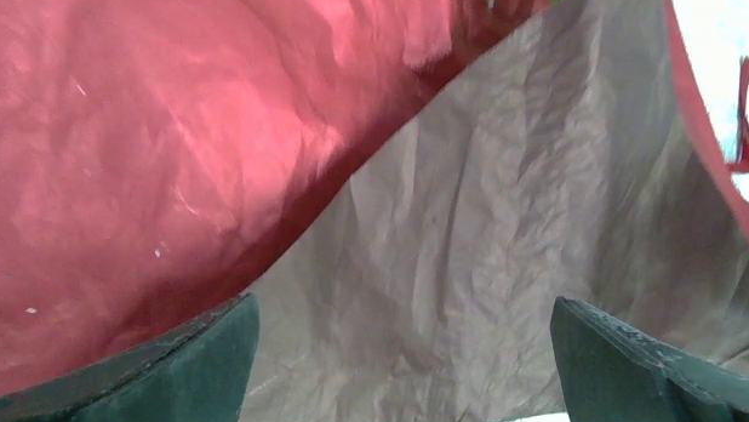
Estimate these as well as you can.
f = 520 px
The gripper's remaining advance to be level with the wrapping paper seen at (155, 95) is 7.0 cm.
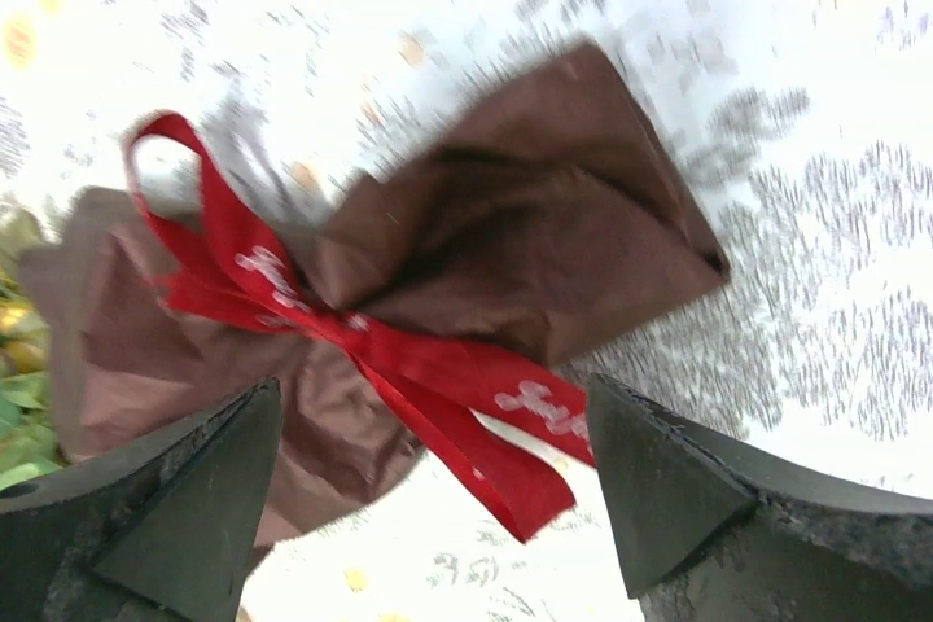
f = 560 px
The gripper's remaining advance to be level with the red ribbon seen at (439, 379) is 2.9 cm.
